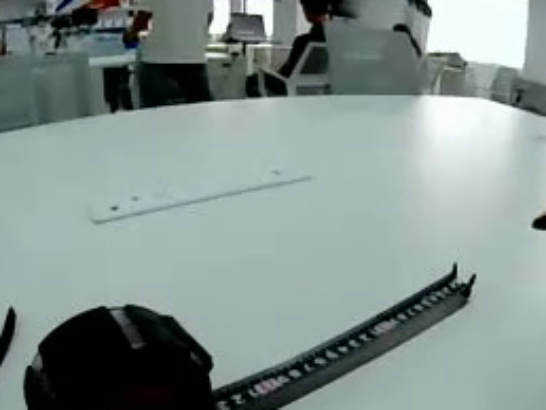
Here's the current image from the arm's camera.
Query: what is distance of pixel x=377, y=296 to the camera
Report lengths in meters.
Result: ~0.350 meters
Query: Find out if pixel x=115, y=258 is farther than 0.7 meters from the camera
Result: no
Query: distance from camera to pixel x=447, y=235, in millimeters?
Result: ~465 millimeters
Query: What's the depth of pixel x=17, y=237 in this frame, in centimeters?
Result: ~40.9 centimeters
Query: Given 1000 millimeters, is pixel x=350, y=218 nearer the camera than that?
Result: yes
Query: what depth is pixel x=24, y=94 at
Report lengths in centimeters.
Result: ~105.6 centimeters
